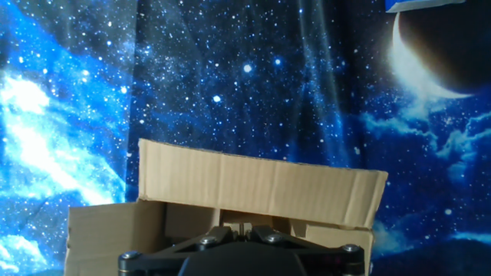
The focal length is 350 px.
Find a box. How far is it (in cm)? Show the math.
Location: (207, 188)
Edge pixels: (72, 208), (378, 204)
Size in the image = √((378 - 72)² + (208 - 204)²) = 306 px
Physical size ≈ 24.3 cm
Distance = focal length × physical size / size in the image = 350 × 24.3 / 306 = 27.8 cm
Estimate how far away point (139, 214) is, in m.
0.305
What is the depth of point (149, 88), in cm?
42.9
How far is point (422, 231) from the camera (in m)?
0.435
